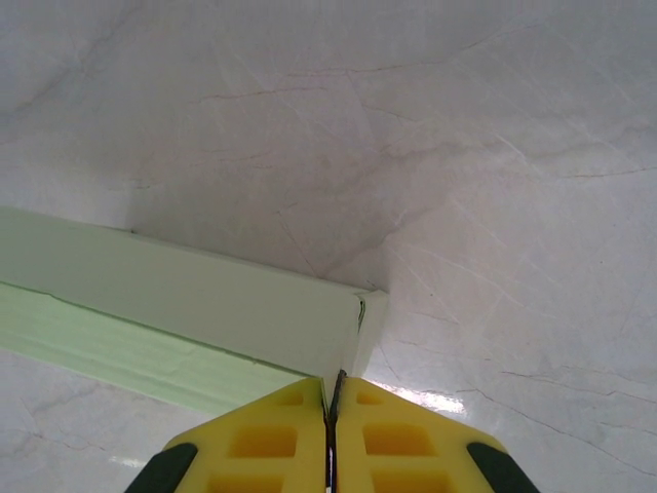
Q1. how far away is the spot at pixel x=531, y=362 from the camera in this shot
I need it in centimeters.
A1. around 19.6 centimeters

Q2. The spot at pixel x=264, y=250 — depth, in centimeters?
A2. around 21.6 centimeters

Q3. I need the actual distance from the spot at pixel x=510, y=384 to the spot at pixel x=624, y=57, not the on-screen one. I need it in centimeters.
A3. around 15.4 centimeters

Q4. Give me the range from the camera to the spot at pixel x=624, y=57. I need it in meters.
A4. around 0.165 meters

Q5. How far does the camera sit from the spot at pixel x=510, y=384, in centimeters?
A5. around 20.0 centimeters

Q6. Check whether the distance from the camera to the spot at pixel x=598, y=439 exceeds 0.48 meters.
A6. no

